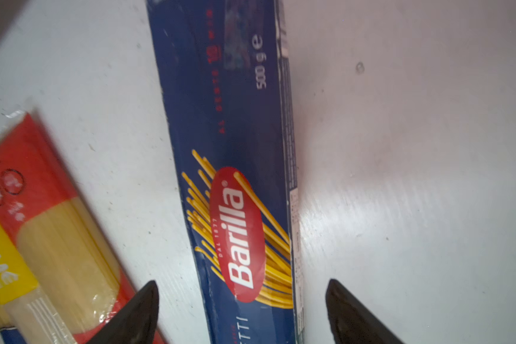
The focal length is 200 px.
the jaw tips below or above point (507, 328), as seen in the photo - Above
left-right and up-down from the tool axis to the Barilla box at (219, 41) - Left by 1.2cm; up by 10.0cm
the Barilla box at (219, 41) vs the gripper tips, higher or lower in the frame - Higher
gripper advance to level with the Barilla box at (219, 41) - 5.4cm
